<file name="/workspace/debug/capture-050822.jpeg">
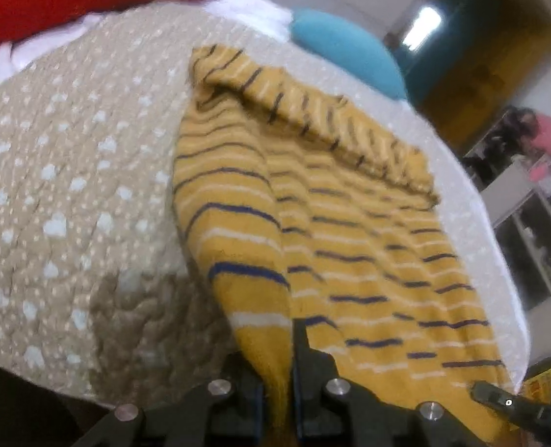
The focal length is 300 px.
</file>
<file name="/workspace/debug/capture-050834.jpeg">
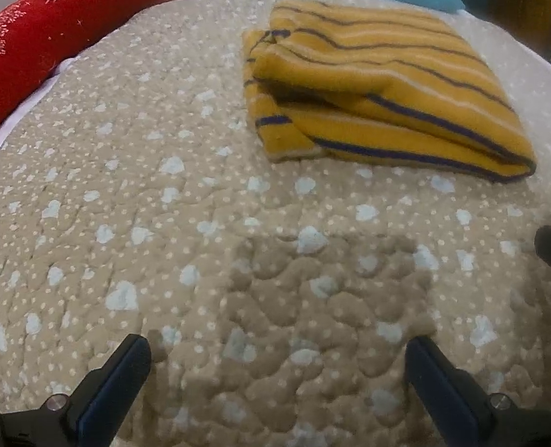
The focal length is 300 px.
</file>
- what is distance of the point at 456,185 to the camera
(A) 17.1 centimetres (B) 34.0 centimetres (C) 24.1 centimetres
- (A)
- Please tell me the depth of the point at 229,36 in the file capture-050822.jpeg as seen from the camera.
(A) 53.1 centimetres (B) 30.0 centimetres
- (A)
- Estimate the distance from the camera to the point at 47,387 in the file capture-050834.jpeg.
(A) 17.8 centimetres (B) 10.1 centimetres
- (B)
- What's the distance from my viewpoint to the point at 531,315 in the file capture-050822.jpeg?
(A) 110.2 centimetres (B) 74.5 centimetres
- (A)
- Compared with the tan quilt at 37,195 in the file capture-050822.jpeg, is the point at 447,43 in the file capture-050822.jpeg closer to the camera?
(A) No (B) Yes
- (A)
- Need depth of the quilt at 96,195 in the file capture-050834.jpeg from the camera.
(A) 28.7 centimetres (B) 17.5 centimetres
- (B)
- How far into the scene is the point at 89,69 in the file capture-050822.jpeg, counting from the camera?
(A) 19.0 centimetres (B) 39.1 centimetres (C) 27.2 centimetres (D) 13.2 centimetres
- (C)
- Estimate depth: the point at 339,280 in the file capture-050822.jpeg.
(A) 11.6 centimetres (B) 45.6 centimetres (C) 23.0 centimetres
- (C)
